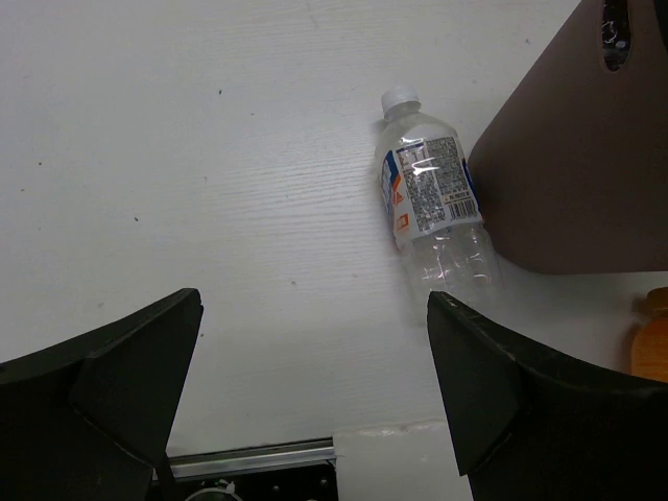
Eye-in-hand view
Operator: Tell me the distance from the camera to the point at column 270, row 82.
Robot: around 0.387 metres
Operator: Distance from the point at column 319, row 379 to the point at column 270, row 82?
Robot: around 0.276 metres
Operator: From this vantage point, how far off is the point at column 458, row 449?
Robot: around 0.115 metres
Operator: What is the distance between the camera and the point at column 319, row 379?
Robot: around 0.351 metres
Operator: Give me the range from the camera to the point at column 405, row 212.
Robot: around 0.315 metres
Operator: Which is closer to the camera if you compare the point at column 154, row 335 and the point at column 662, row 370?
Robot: the point at column 154, row 335
